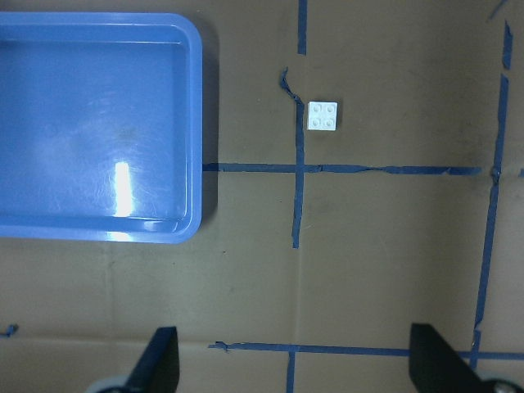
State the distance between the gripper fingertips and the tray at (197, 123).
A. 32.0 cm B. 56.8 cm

A

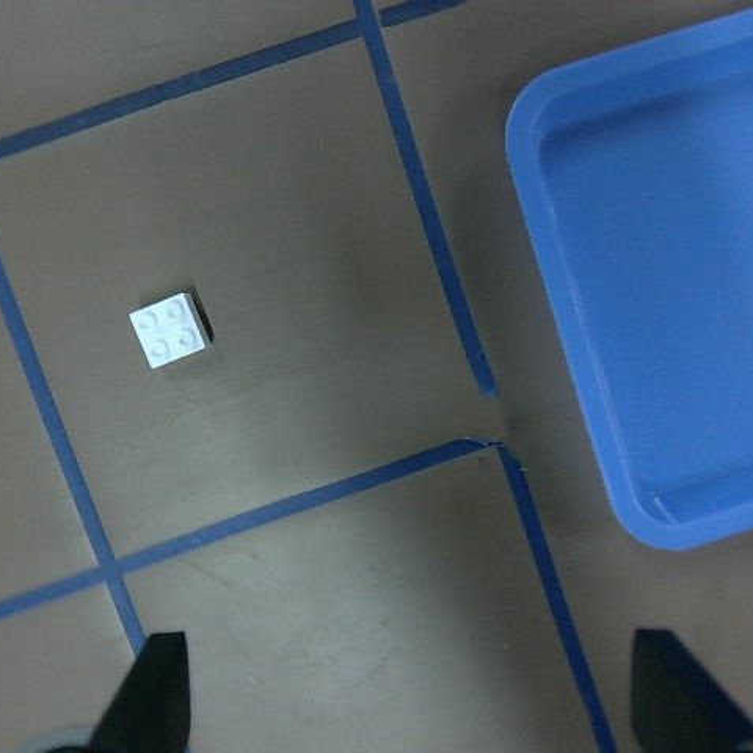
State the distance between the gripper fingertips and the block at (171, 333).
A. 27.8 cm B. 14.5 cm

A

